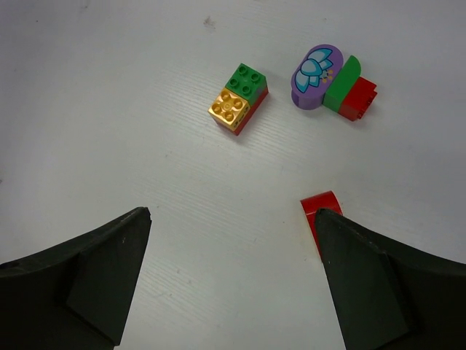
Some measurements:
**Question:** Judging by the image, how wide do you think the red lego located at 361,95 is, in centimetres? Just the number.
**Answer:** 2.4

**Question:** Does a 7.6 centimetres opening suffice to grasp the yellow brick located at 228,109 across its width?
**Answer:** yes

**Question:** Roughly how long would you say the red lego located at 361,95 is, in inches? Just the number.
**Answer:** 1.6

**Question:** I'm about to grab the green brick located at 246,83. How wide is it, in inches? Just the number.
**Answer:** 1.3

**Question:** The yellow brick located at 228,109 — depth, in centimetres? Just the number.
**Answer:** 29.7

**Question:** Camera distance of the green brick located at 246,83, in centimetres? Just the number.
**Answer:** 29.8

